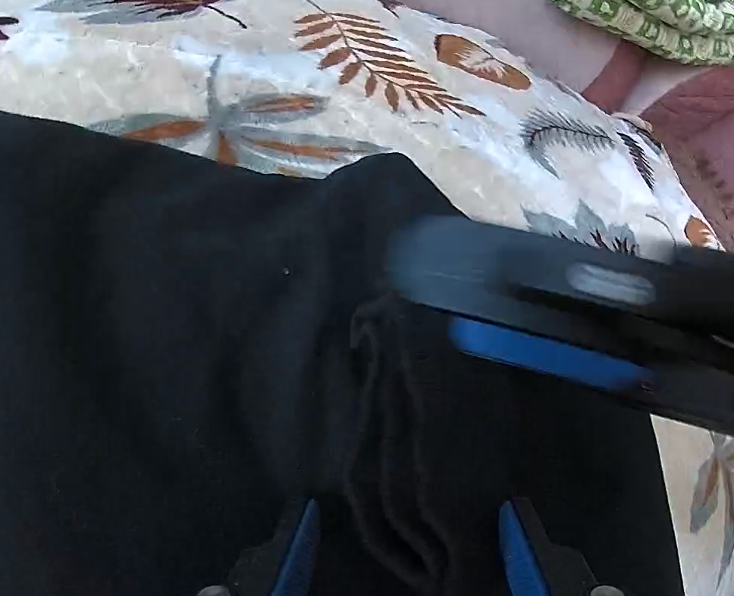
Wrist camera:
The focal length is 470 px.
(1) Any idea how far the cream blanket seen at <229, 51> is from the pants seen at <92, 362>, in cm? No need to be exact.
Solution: 22 cm
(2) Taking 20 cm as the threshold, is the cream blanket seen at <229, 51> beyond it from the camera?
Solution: yes
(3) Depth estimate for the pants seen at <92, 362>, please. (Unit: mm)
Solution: 105 mm
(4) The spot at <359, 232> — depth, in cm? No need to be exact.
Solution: 18 cm
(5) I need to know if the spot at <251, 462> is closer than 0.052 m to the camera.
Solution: no
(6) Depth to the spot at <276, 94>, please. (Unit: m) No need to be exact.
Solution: 0.24 m
